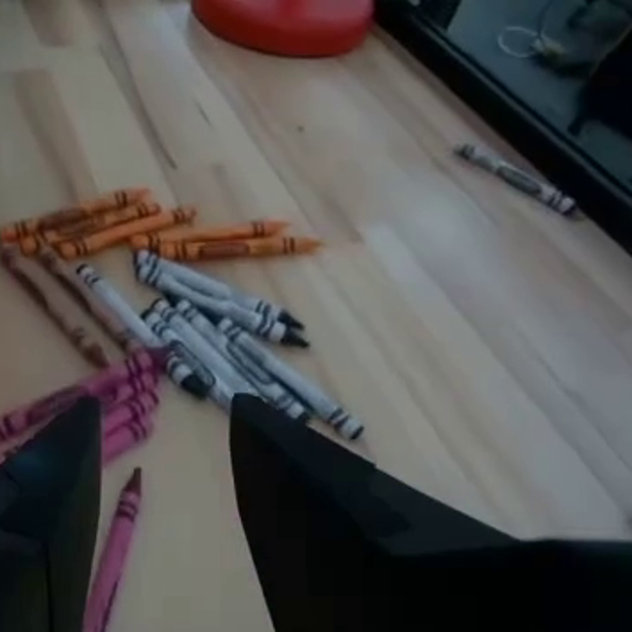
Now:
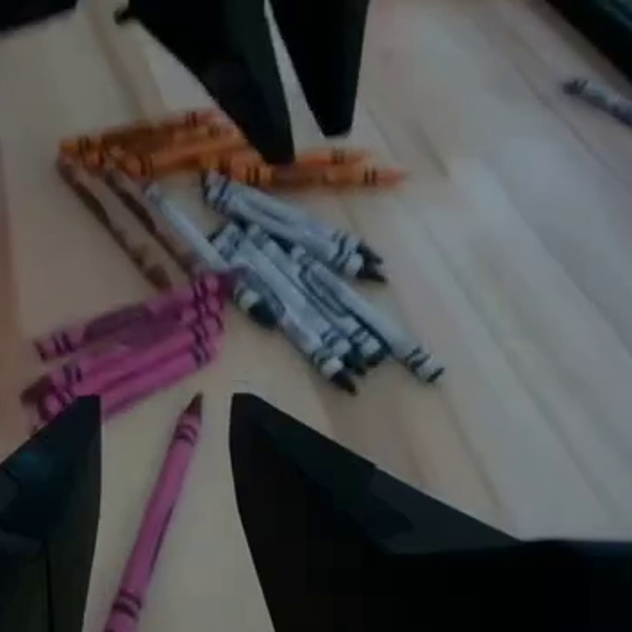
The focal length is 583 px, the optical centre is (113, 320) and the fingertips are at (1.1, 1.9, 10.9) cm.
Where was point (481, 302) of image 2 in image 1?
[395, 360]
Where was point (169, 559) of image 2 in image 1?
[119, 625]
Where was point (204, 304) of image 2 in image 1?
[139, 380]
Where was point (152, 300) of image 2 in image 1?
[91, 379]
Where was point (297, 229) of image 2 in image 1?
[223, 301]
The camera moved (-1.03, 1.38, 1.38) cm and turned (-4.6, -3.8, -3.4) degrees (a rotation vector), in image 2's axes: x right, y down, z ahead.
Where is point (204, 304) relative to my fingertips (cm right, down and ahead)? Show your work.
Same point in image 1: (139, 380)
Lens distortion: small
Corrected for the turn = (139, 380) rotated by (4.6, 3.8, 3.4) degrees = (175, 336)
Parallax in y = 336 - 304 = 32 px
Pixels from centre = 336 - 320 = 16 px
Depth = (focal length * move down - pixels from centre * move ahead) / parallax = (583 * 1.38 - 16 * 1.38) / 32 = (804.54 - 22.08) / 32 = 782.46 / 32 = 24.5 cm
Right of the camera = (x - centre x) * depth / focal length = (204 - 113) * 24.5 / 583 = 3.8 cm
Down from the camera = (y - centre y) * depth / focal length = (304 - 320) * 24.5 / 583 = -0.7 cm
From the fingertips = (right, down, depth) - fingertips = (3.8, -0.7, 24.5) - (1.1, 1.9, 10.9) = (2.7, -2.6, 13.6) cm
Is that point where the fingertips would close? no
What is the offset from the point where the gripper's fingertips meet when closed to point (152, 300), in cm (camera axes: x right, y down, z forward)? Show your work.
Same point in image 1: (91, 379)
Lens distortion: small
Corrected for the turn = (91, 379) rotated by (4.6, 3.8, 3.4) degrees = (128, 332)
Parallax in y = 332 - 300 = 32 px
Pixels from centre = 332 - 320 = 12 px
Depth = (focal length * move down - pixels from centre * move ahead) / parallax = (583 * 1.38 - 12 * 1.38) / 32 = (804.54 - 16.56) / 32 = 787.98 / 32 = 24.6 cm
Right of the camera = (x - centre x) * depth / focal length = (152 - 113) * 24.6 / 583 = 1.6 cm
Down from the camera = (y - centre y) * depth / focal length = (300 - 320) * 24.6 / 583 = -0.8 cm
From the fingertips = (right, down, depth) - fingertips = (1.6, -0.8, 24.6) - (1.1, 1.9, 10.9) = (0.5, -2.7, 13.7) cm
Is that point where the fingertips would close? no
